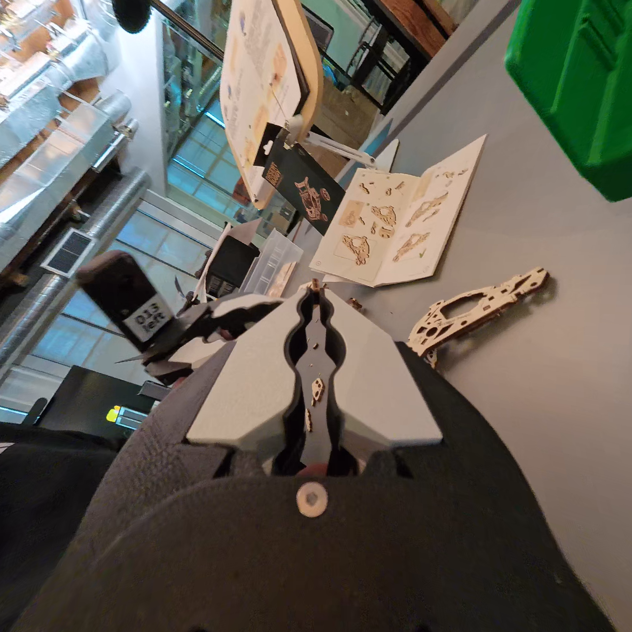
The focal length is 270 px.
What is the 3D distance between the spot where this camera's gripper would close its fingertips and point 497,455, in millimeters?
111

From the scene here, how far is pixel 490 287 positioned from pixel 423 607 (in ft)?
0.599

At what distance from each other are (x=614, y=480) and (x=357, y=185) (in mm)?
363

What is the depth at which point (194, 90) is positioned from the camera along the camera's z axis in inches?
185.28

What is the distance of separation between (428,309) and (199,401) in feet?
0.663

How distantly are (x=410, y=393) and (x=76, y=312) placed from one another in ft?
19.196

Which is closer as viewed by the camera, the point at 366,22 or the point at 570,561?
the point at 570,561

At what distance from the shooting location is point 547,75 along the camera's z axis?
4.05 inches

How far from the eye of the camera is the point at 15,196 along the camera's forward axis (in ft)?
8.423

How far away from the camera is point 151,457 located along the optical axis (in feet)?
0.195

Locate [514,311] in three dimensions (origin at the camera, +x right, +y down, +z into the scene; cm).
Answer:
(12.1, -0.3, 16.1)

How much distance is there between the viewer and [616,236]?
0.133 m

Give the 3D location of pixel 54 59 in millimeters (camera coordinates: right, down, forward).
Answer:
(-2217, -2181, 2251)

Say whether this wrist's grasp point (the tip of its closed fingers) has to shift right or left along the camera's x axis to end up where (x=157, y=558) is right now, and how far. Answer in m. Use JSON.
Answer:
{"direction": "left", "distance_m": 0.026}

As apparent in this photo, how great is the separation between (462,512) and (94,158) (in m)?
4.595

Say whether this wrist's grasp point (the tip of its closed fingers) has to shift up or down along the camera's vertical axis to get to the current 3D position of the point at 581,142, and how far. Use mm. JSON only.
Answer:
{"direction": "up", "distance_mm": 55}

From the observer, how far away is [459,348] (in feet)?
0.600

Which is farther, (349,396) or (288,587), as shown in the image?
(349,396)

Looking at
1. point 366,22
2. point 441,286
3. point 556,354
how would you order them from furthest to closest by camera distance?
point 366,22
point 441,286
point 556,354

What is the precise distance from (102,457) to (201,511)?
12.18 inches

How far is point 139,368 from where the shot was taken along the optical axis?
448.1 cm

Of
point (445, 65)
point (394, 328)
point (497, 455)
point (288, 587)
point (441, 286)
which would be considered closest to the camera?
point (288, 587)

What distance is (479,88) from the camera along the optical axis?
12.50 inches

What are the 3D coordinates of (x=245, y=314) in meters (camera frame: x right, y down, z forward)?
(-0.060, -0.001, 0.225)

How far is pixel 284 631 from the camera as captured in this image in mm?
36

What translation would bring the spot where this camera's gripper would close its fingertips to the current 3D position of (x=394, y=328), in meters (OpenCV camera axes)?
(0.075, 0.027, 0.102)

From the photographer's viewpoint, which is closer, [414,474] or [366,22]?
[414,474]
